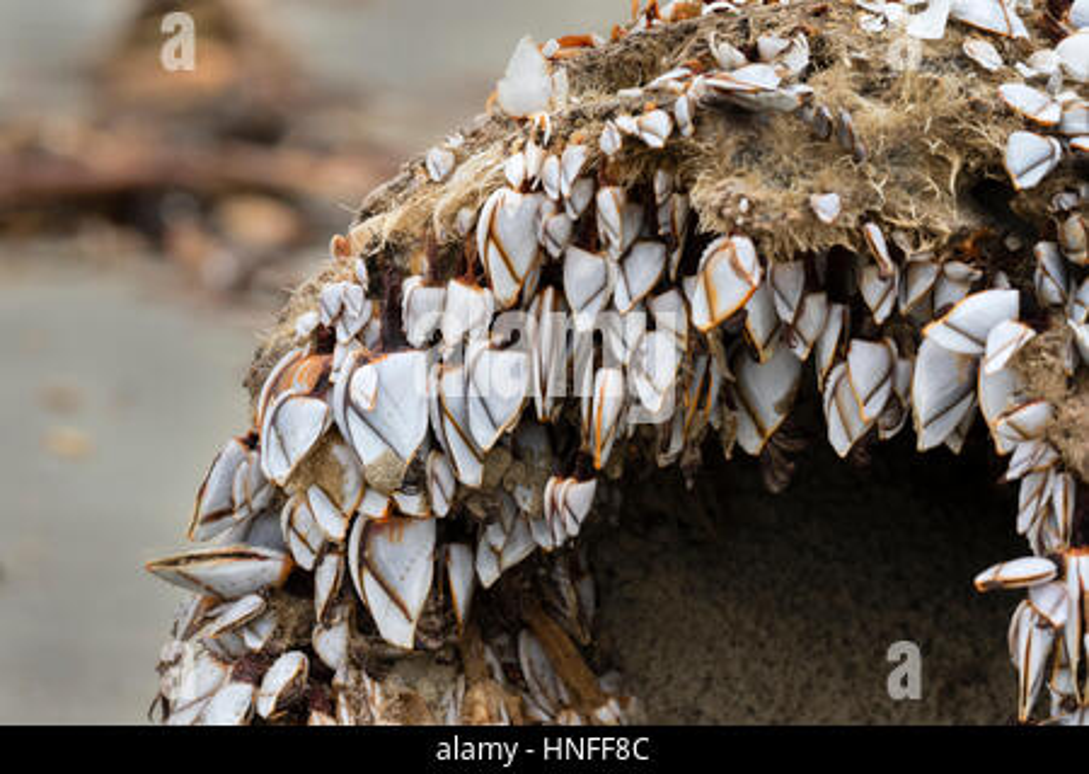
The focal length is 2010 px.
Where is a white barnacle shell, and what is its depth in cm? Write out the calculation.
Pixel: (383, 412)
Endpoints: (383, 354), (383, 489)
Size in the image = 489 - 354 = 135 px
Physical size: about 3.2 cm
Depth = focal length * physical size / size in the image = 2010 * 3.2 / 135 = 47.6 cm
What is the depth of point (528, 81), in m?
0.48
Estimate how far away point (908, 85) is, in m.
0.46
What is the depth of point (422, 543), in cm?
48.6
